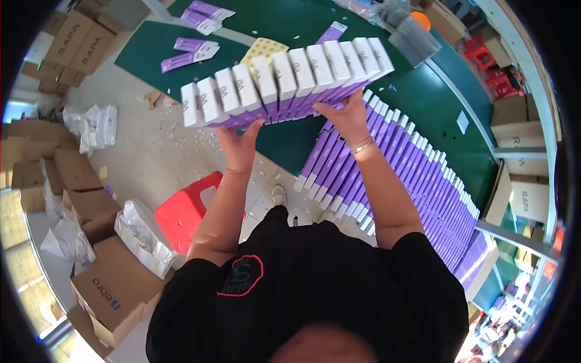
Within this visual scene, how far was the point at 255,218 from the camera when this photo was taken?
51.51 inches

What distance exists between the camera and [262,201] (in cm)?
130.1

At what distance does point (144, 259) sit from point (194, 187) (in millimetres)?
900

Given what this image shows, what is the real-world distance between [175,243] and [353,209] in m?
0.95

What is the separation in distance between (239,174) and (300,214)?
96.6 centimetres

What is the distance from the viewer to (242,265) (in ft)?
0.79

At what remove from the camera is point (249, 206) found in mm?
1302

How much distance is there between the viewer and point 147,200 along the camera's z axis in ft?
4.48

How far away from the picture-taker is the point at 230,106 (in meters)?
0.19

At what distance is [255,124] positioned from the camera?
347mm

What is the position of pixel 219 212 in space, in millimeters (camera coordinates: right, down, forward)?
(-126, 59, 355)

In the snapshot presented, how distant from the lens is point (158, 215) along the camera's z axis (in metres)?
0.86

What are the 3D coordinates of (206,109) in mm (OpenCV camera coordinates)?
(-85, -83, 186)

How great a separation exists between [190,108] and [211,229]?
0.24 metres

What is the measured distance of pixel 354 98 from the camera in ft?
1.02

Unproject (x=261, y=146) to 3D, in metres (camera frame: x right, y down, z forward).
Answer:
(-0.070, -0.116, 0.582)
